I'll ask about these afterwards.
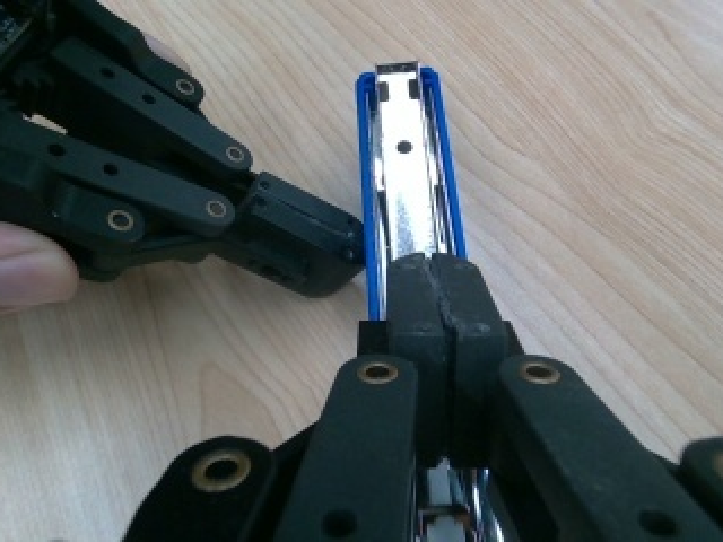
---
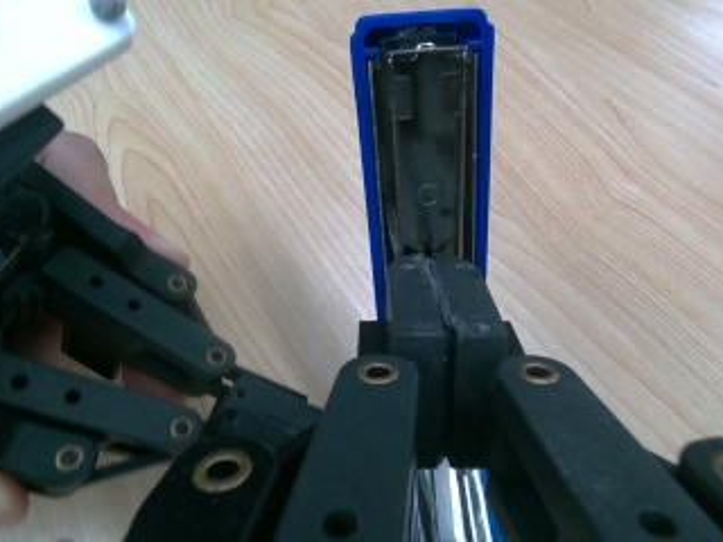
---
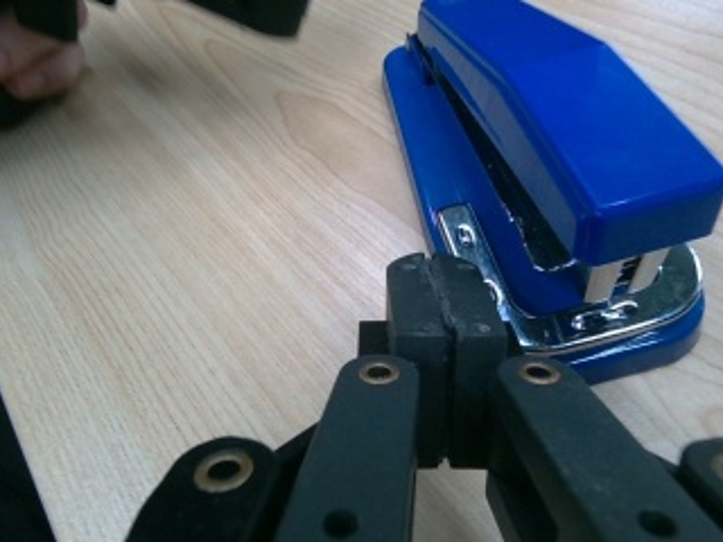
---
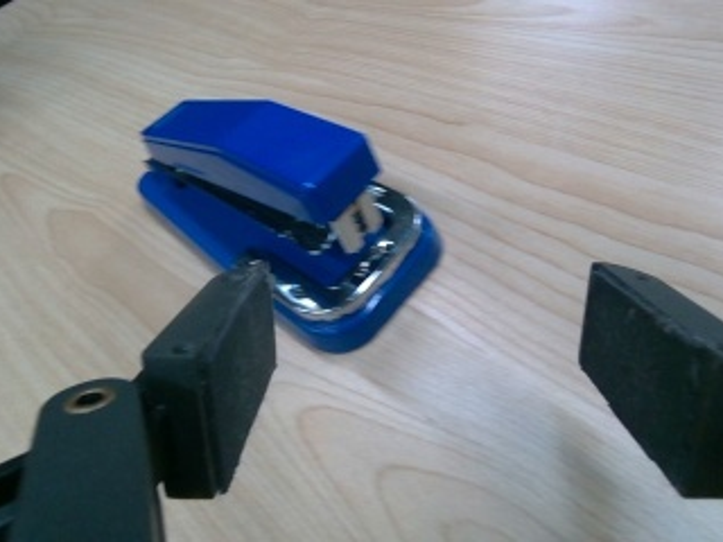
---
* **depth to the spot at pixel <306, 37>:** 28.2 cm
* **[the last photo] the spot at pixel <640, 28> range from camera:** 21.1 cm
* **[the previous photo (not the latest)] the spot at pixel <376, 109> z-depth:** 18.0 cm
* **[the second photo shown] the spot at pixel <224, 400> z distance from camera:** 12.4 cm
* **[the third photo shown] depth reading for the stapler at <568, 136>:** 7.8 cm
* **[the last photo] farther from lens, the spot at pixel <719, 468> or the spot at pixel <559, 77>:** the spot at pixel <559, 77>
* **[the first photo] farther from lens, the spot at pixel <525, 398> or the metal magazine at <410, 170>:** the metal magazine at <410, 170>
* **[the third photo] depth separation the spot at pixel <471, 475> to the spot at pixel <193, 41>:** 12.2 cm
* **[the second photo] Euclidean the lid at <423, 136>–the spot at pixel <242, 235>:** 14.1 cm
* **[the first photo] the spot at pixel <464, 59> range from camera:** 20.0 cm
